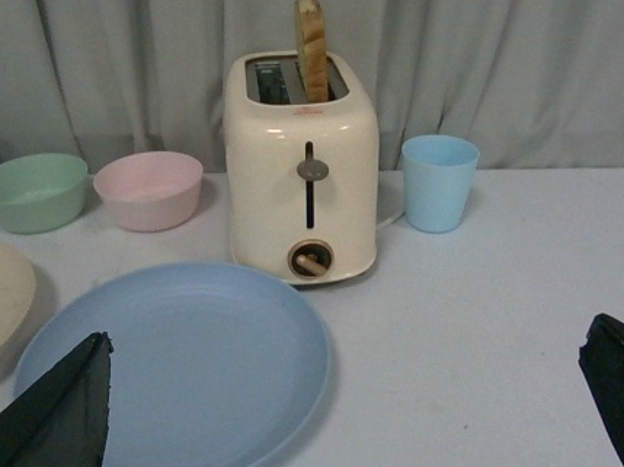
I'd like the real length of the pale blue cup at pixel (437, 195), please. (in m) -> around 0.102 m
